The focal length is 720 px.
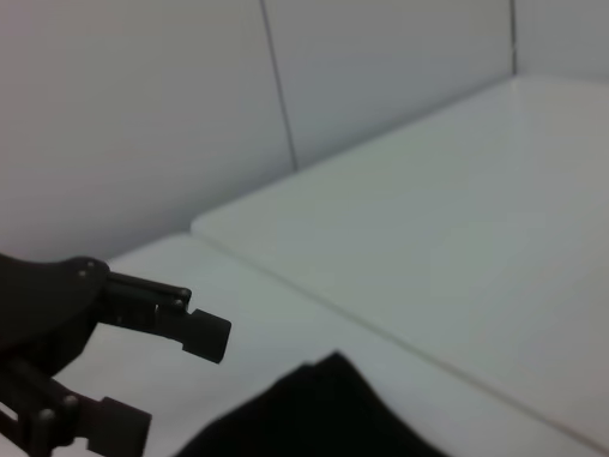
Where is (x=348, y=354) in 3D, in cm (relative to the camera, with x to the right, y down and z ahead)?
(3.3, 9.5, 54.6)

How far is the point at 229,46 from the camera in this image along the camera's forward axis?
2.785 feet

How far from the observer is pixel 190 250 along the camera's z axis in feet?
2.535

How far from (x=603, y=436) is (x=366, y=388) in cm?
14.9

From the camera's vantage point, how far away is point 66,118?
2.522 feet

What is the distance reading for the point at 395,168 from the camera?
87.1 cm

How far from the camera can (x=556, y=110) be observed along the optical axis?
0.933 m

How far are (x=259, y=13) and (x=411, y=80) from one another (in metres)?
0.261

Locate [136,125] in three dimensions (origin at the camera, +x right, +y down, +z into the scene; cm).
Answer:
(-18.6, -11.4, 81.5)

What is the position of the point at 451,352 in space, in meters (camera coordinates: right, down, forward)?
(0.107, 0.090, 0.523)

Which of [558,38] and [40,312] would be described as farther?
[558,38]

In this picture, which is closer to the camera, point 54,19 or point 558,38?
point 54,19

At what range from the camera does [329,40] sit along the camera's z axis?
92.1cm

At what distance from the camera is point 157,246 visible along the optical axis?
79.8 cm

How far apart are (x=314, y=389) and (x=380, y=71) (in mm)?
588

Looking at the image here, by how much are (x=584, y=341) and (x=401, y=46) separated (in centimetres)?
58.3

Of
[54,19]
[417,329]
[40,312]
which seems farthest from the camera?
[54,19]

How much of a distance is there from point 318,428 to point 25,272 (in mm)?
209

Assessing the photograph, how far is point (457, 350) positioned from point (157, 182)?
0.456 m

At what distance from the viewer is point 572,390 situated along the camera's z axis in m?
0.462

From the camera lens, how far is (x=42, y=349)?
1.077 feet

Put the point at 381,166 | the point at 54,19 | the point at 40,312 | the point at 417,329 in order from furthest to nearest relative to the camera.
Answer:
the point at 381,166
the point at 54,19
the point at 417,329
the point at 40,312

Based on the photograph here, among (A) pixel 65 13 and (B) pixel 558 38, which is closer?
(A) pixel 65 13
